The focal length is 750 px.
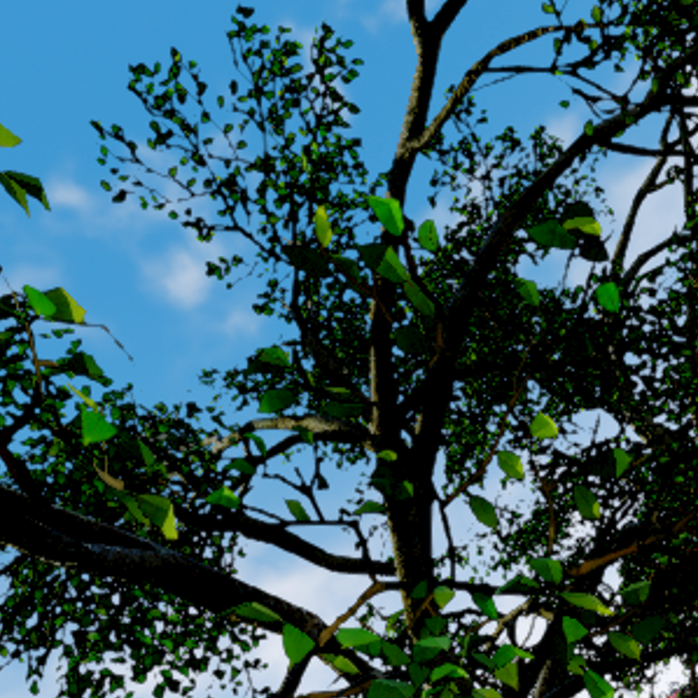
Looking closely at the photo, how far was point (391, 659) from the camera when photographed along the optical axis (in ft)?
4.40

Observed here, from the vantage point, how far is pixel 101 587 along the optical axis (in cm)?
640

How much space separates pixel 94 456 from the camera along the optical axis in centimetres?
611

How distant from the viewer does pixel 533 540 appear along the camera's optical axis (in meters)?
27.2

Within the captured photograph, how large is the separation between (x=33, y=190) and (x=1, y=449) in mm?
746

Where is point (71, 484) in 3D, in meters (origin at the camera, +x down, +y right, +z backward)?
(1.15, -2.15, -6.51)

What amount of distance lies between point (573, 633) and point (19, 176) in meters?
1.37

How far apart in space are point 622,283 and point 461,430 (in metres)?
4.04

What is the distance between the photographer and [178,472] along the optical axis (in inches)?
293

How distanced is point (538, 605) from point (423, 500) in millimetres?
1574

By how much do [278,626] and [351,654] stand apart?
25.3 inches

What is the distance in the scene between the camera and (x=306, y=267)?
201 centimetres

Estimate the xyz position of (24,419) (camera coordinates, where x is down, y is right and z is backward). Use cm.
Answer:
(18, -71, -188)

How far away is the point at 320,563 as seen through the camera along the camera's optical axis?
667 centimetres

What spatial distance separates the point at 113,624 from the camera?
243 inches

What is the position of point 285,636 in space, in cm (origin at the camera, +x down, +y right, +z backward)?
(47, -10, -120)

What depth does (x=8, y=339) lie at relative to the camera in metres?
5.35

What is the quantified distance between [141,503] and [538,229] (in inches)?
38.0
